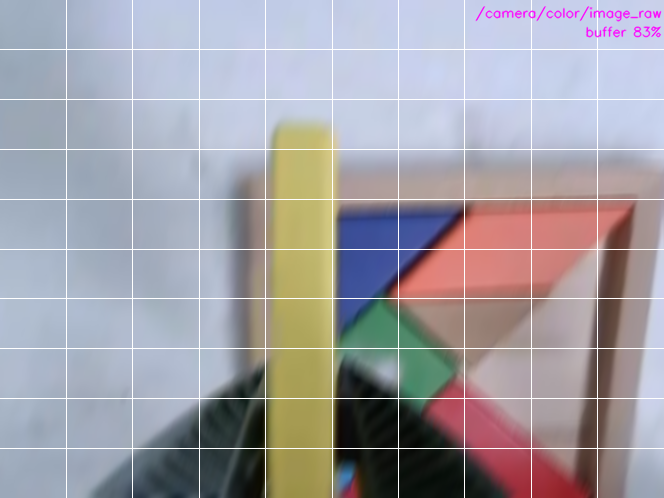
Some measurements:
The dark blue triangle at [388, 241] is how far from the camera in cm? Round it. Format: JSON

{"value_cm": 19}

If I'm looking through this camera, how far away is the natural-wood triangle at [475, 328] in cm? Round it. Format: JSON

{"value_cm": 20}

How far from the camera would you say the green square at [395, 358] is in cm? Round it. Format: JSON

{"value_cm": 20}

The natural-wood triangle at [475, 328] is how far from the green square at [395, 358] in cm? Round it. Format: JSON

{"value_cm": 3}

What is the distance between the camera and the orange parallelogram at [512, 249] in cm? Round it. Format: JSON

{"value_cm": 20}

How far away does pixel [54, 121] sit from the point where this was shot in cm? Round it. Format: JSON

{"value_cm": 18}

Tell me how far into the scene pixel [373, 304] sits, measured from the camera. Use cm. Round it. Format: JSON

{"value_cm": 19}

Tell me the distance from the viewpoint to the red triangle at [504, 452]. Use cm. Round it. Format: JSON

{"value_cm": 21}

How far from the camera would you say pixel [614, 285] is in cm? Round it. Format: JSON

{"value_cm": 21}

